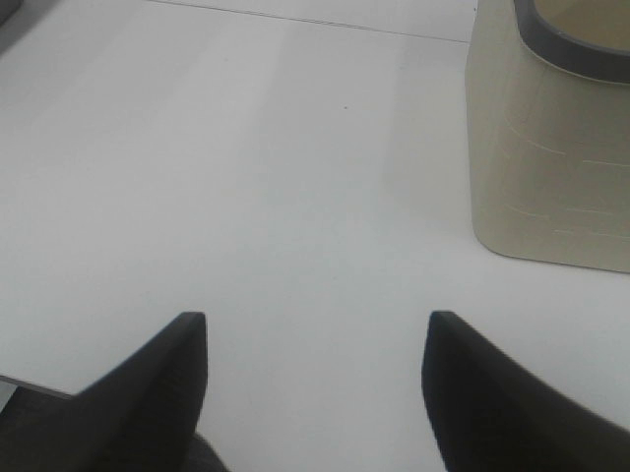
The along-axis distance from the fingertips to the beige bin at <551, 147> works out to 22.7 centimeters.
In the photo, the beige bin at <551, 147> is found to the right of the gripper.
